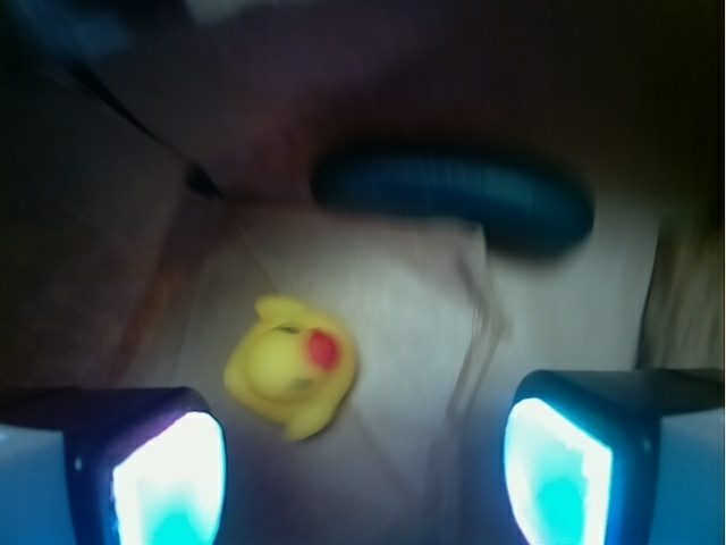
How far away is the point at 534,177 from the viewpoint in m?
0.090

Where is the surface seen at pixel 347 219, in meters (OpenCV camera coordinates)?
(0.001, -0.017, 0.113)

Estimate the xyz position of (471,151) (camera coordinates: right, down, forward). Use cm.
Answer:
(3.1, -3.1, 9.2)

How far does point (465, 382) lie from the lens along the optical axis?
0.324ft

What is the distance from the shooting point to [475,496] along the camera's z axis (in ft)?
0.301

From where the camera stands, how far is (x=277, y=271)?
4.51 inches

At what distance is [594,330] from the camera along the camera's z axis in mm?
96

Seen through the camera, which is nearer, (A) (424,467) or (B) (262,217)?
(A) (424,467)

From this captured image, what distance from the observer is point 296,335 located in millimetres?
98

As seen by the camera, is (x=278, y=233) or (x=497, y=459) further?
(x=278, y=233)

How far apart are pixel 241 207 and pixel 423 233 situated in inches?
2.27

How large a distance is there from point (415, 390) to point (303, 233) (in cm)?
5.6

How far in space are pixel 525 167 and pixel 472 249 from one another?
0.078 feet

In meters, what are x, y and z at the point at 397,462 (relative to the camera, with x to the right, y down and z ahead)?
(0.014, 0.049, 0.097)

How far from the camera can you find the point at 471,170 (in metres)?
0.091

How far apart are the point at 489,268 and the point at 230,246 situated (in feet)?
0.257

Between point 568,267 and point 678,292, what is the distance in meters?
0.029

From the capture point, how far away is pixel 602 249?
0.100 m

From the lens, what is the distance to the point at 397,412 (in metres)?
0.100

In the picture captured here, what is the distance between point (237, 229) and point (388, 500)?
3.52 inches
